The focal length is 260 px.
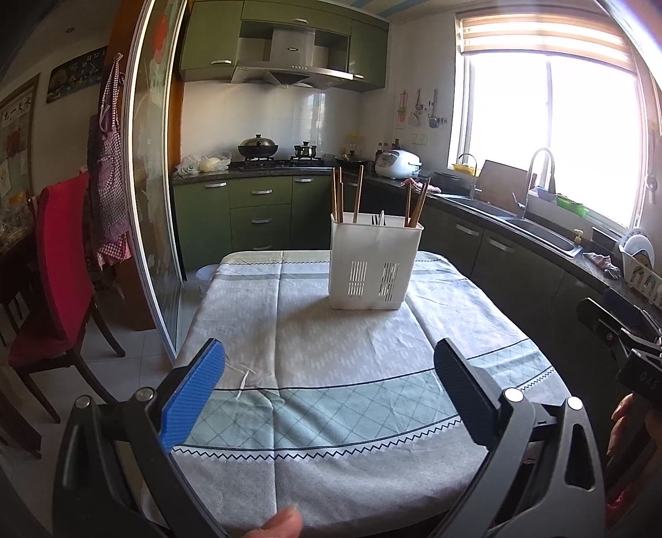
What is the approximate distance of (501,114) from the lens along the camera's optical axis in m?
1.198

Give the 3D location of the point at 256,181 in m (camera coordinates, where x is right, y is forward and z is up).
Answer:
(-0.517, 1.694, 0.642)

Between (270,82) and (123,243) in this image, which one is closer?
(123,243)

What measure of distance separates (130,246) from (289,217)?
47.32 inches

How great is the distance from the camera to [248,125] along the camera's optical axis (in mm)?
1918

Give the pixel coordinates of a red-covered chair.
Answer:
[62,265]

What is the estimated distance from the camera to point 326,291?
19.67 inches

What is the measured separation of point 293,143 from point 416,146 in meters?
1.124

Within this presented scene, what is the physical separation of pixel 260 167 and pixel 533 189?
189.4 centimetres

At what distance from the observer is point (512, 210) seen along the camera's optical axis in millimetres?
1164

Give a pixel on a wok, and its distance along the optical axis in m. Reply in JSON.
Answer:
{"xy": [257, 145], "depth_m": 1.665}

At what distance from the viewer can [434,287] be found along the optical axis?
535 millimetres

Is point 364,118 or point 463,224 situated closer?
point 463,224

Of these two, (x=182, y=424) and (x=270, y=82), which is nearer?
(x=182, y=424)

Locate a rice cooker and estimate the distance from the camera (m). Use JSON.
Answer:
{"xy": [397, 164], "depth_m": 1.604}

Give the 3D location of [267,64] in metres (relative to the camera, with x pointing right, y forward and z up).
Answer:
(-0.454, 1.379, 1.527)

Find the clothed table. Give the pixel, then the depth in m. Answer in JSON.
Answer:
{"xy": [331, 373], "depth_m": 0.320}

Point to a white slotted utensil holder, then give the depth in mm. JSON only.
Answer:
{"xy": [375, 265], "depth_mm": 406}

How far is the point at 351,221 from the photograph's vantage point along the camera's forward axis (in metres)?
0.424

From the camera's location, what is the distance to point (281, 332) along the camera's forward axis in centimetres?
38.4

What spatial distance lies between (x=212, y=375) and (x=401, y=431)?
24.2 cm

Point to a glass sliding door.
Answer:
[153, 207]

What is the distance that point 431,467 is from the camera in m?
0.195
